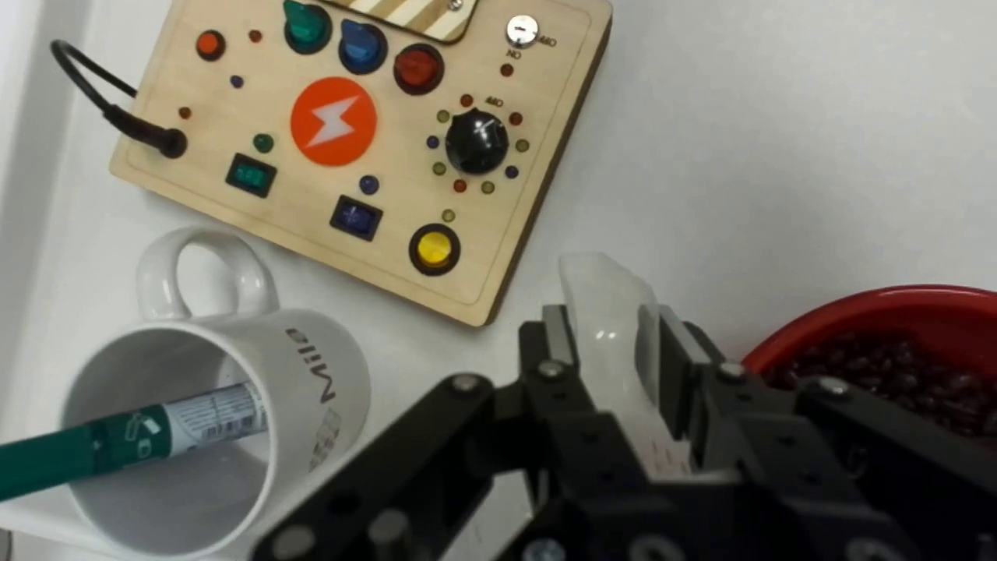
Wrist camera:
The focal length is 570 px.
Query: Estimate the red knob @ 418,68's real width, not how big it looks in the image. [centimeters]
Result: 2.2 cm.
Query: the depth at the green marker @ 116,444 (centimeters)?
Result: 19.0 cm.
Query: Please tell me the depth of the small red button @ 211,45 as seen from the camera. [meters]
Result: 0.261 m.
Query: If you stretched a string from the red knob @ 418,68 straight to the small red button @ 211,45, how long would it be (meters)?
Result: 0.099 m.
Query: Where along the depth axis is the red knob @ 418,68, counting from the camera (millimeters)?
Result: 245 mm.
